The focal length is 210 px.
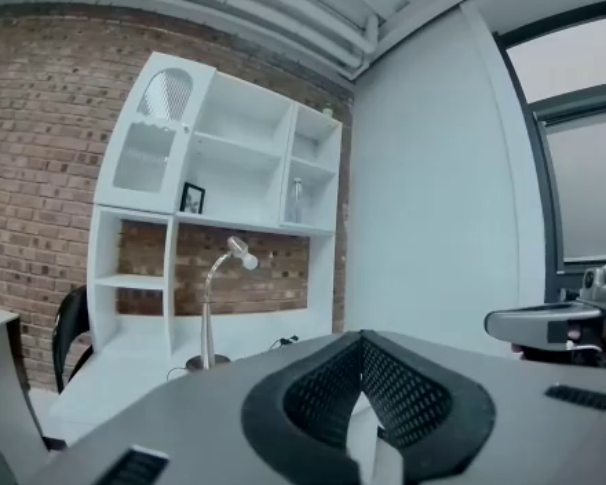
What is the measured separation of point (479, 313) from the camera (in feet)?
1.987

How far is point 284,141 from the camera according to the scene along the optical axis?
0.934 meters

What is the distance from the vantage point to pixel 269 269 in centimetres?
118.5

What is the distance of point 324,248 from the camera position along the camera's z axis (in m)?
1.087

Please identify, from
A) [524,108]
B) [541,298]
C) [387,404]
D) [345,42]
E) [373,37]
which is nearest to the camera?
[387,404]

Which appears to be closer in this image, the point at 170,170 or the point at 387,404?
the point at 387,404

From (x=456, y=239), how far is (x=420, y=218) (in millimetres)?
215

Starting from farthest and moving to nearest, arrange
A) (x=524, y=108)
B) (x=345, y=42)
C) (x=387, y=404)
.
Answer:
1. (x=345, y=42)
2. (x=524, y=108)
3. (x=387, y=404)

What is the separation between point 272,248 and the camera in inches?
46.97

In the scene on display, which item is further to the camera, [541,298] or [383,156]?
[383,156]

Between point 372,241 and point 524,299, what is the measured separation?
2.720 feet

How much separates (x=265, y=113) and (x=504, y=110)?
3.792ft

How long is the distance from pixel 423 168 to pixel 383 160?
1.017 ft

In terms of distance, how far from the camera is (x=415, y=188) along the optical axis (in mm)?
924

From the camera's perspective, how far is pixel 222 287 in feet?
3.510

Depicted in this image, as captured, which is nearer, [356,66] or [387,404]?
[387,404]

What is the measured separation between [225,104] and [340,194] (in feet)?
2.946

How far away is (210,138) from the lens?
766mm

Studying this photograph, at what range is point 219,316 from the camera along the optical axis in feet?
3.287

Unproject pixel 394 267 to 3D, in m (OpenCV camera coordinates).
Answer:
(0.476, 0.142, 1.022)

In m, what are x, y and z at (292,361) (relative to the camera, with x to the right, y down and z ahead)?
(-0.006, 0.051, 0.086)

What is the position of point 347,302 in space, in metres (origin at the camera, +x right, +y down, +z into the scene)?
(0.287, 0.405, 1.347)

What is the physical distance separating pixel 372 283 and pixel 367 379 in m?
1.137
